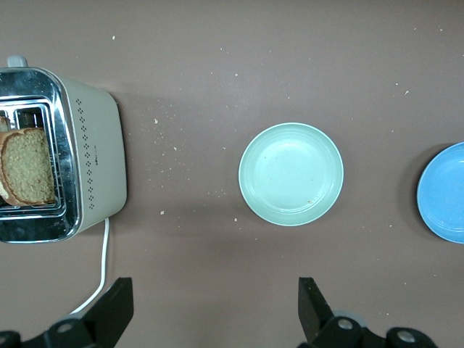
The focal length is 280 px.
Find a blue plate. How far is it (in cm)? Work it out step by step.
Location: (440, 188)
Opposite edges: (440, 153), (440, 236)
Apparent size = 236 - 153 = 83 px
Real size ≈ 16.1 cm
Depth = focal length × real size / apparent size = 280 × 16.1 / 83 = 54.3 cm
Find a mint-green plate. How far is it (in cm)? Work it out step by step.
Location: (291, 170)
Opposite edges: (254, 211), (327, 137)
Apparent size = √((327 - 254)² + (211 - 137)²) = 104 px
Real size ≈ 19.7 cm
Depth = focal length × real size / apparent size = 280 × 19.7 / 104 = 53.0 cm
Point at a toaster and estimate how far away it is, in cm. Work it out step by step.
Location: (76, 114)
Opposite edges: (63, 77), (63, 239)
Apparent size = 239 - 77 = 162 px
Real size ≈ 23.3 cm
Depth = focal length × real size / apparent size = 280 × 23.3 / 162 = 40.3 cm
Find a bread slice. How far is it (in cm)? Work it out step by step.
Location: (26, 177)
Opposite edges: (23, 128), (28, 205)
Apparent size = √((28 - 23)² + (205 - 128)²) = 77 px
Real size ≈ 10.3 cm
Depth = focal length × real size / apparent size = 280 × 10.3 / 77 = 37.5 cm
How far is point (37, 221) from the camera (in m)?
0.40
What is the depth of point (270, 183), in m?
0.55
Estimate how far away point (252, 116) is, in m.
0.54
